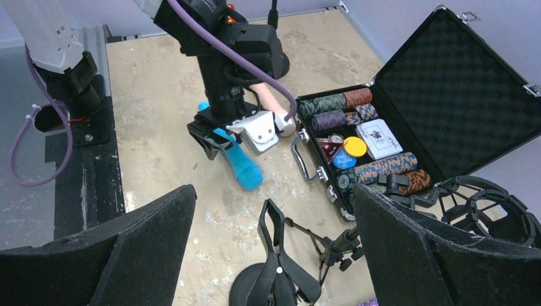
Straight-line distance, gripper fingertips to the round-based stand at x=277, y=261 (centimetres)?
6.3
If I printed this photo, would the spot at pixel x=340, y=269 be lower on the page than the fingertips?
yes
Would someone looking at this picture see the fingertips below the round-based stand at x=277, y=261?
no
